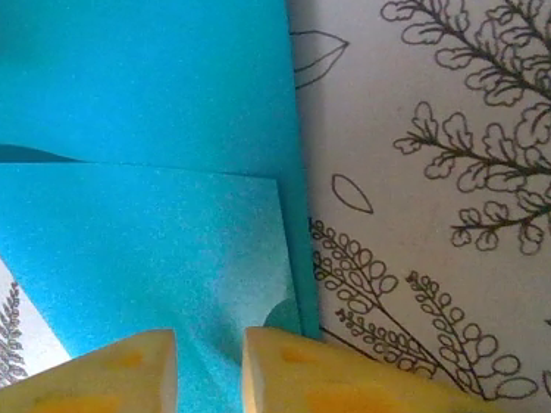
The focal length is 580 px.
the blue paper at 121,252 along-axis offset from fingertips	19 millimetres
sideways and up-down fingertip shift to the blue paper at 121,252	left 17 millimetres and up 7 millimetres
